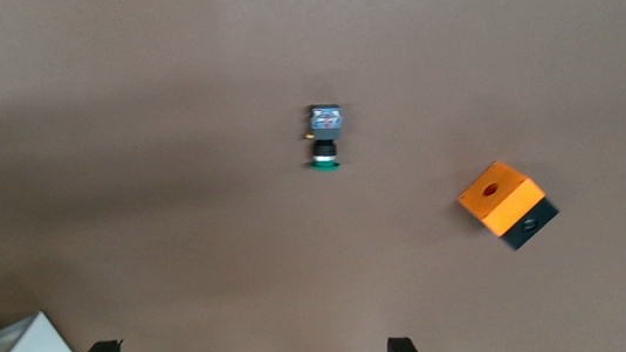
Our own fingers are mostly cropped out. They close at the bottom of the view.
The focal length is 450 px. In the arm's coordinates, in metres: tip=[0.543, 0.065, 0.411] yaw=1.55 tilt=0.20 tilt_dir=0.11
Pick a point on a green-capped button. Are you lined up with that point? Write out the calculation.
Green-capped button: at (324, 139)
Where the gripper would land: (262, 125)
Gap right in the picture: about 0.074 m
Gap up in the picture: about -0.013 m
Picture right, in the arm's axes = (cos(yaw), sin(yaw)) = (cos(1.55), sin(1.55)) = (0.021, 1.000)
Picture up, in the arm's axes = (-sin(yaw), cos(yaw)) = (-1.000, 0.021)
Move = gap right * picture right + gap up * picture up = 0.074 * (0.021, 1.000) + (-0.013) * (-1.000, 0.021) = (0.015, 0.074) m
Goal = tip + move = (0.543, 0.065) + (0.015, 0.074) = (0.558, 0.139) m
Length of the move = sqrt(0.015^2 + 0.074^2) = 0.076 m
Lined up (within 0.02 m)? 0.076 >= 0.02, so no
